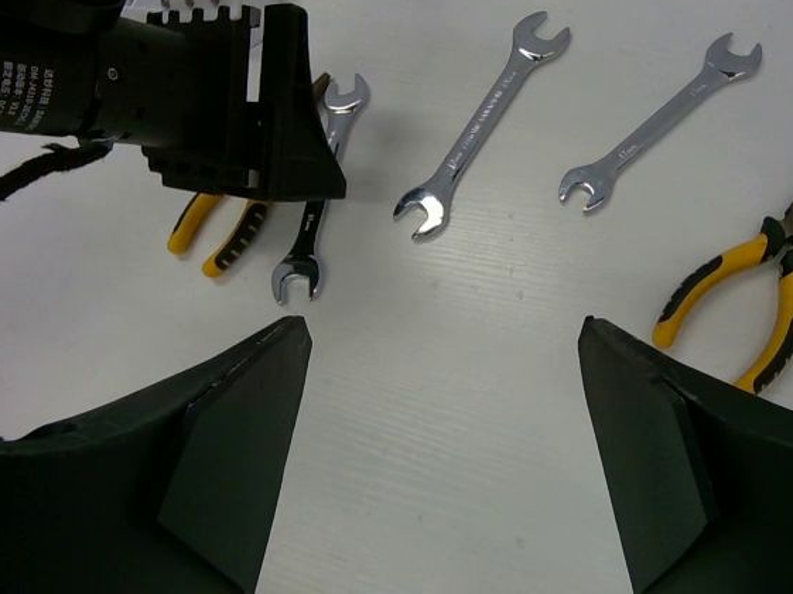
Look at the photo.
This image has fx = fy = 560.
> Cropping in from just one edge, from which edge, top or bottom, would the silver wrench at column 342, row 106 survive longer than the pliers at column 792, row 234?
Bottom.
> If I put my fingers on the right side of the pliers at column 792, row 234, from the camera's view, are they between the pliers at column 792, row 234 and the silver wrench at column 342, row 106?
No.
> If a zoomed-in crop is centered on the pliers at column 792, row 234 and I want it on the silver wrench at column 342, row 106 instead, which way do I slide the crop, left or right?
Left.
